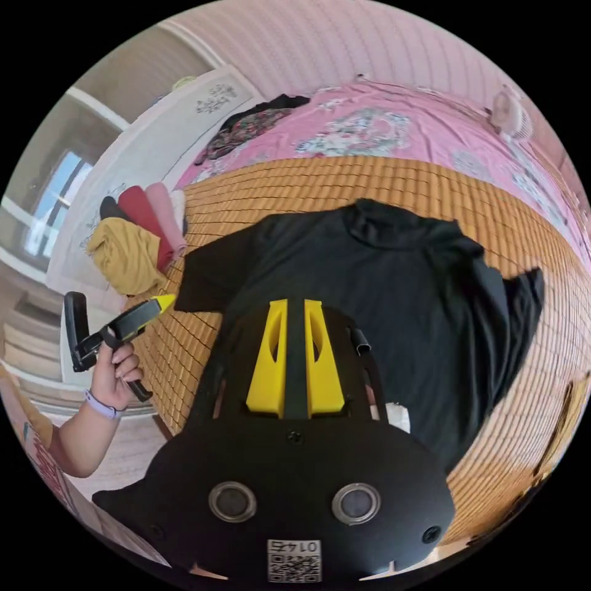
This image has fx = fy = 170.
Please determine whether the spot at pixel 345,176 is closer to the camera than the spot at pixel 365,273. Return JSON.
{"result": false}

Taking 20 inches as the threshold, is the spot at pixel 375,343 beyond it from the camera? Return JSON.
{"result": false}

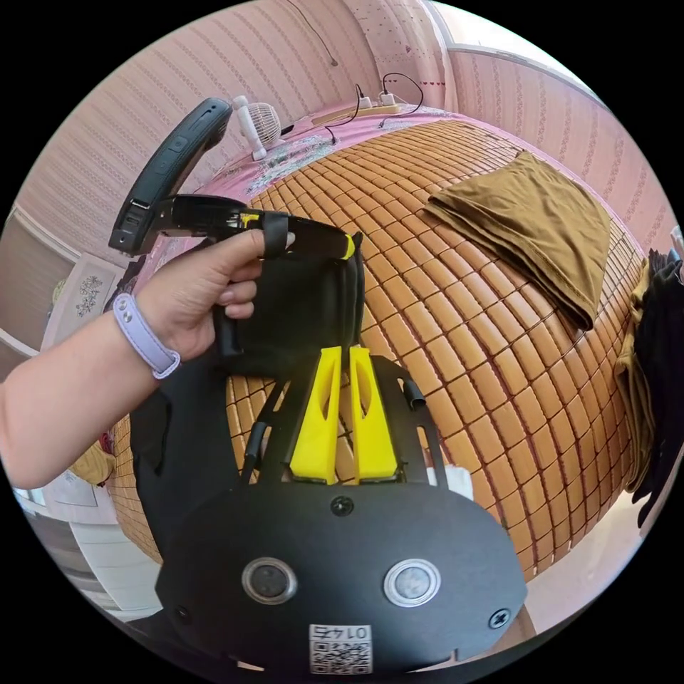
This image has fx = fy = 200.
Please determine whether the spot at pixel 488,258 is closer to the camera than the spot at pixel 402,207. Return JSON.
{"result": true}

Taking 4.7 inches as the threshold, is the spot at pixel 383,189 beyond it from the camera? Return JSON.
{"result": true}

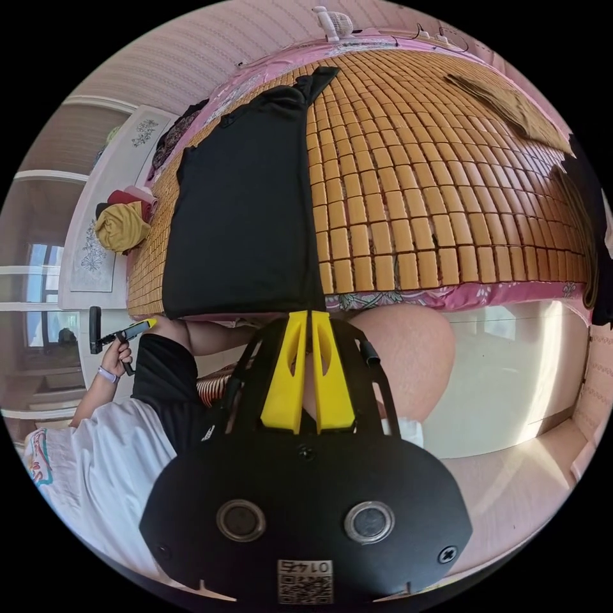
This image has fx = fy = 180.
Please determine whether the spot at pixel 251,400 is closer to the camera than the spot at pixel 419,334. Return JSON.
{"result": true}

Taking 20 inches as the threshold, is the spot at pixel 225,303 beyond it from the camera? Return JSON.
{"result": false}

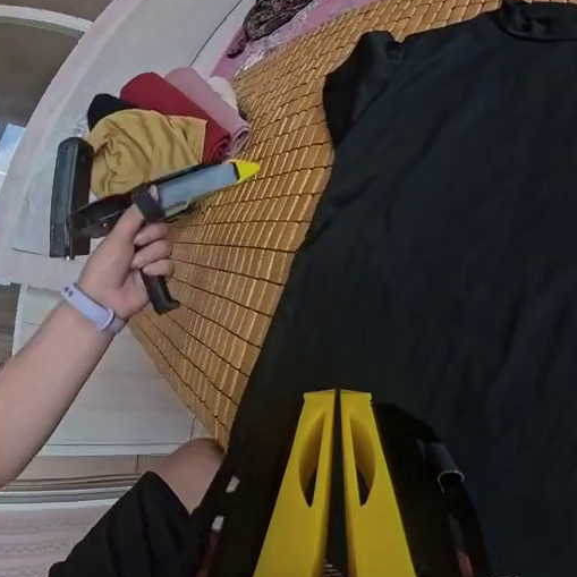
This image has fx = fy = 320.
Please determine whether the spot at pixel 567,282 is closer to the camera than the spot at pixel 345,171. Return JSON.
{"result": true}

Taking 3 inches as the threshold, is the spot at pixel 509,294 beyond it from the camera? Return JSON.
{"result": true}

